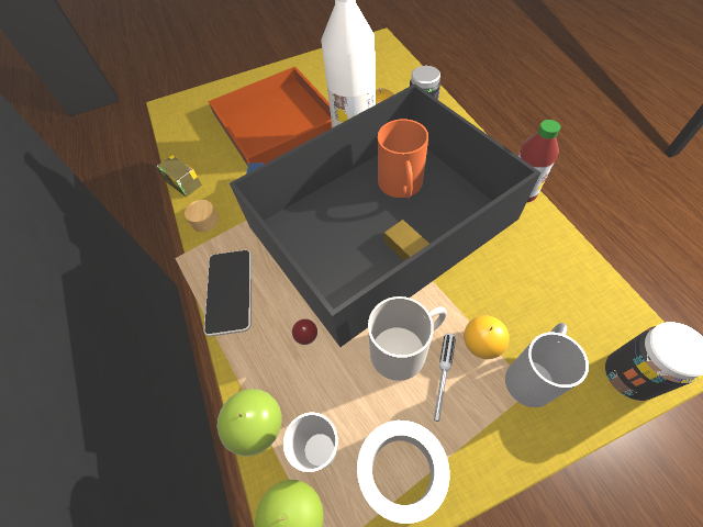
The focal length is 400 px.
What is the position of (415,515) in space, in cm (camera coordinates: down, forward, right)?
(29.2, 46.2, 7.4)

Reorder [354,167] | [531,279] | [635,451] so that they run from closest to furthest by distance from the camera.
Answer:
[531,279] < [354,167] < [635,451]

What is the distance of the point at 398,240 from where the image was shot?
2.232 feet

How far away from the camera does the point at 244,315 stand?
2.144 feet

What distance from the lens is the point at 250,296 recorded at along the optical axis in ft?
2.216

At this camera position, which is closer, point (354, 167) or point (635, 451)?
point (354, 167)

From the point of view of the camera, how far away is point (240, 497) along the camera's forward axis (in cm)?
120.0

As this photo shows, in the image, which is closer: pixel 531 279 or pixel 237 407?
pixel 237 407

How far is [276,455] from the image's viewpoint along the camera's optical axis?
1.803 ft

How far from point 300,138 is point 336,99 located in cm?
15.5

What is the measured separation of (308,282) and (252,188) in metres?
0.235

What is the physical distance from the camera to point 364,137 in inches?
30.37

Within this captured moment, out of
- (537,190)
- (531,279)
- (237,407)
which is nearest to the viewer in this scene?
(237,407)

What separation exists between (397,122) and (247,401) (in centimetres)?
52.6

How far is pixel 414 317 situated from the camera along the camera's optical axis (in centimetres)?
57.7

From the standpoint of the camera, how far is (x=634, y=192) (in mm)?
1702

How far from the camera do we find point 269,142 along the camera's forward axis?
0.876 m

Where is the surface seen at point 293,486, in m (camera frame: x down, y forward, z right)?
(0.265, 0.473, -0.068)

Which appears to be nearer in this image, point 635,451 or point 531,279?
point 531,279

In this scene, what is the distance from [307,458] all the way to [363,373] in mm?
138

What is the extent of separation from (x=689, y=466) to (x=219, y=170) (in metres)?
1.530

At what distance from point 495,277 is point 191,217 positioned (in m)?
0.553

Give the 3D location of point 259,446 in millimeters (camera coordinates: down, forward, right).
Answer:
(231, 506, -116)
